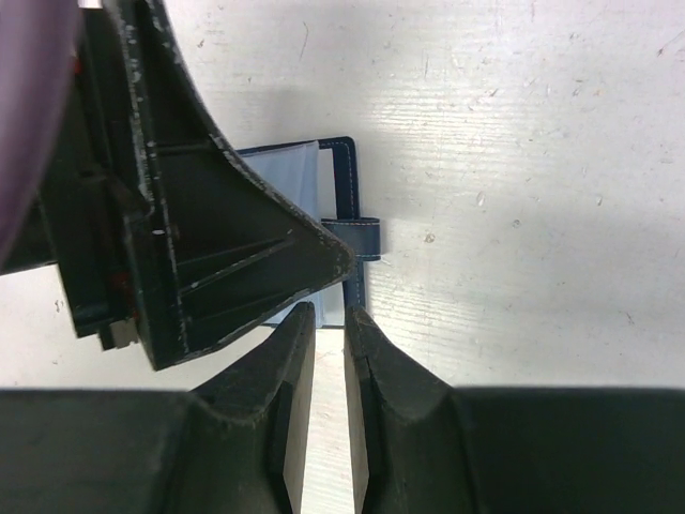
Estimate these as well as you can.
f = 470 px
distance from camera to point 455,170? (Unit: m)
roughly 0.237 meters
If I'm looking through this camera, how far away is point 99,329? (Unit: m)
roughly 0.132 meters
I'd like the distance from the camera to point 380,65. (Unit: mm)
roughly 241 millimeters
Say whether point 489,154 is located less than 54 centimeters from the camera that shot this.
yep
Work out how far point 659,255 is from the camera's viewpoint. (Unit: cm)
roughly 21.5 centimeters
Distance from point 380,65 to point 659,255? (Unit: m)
roughly 0.163 meters
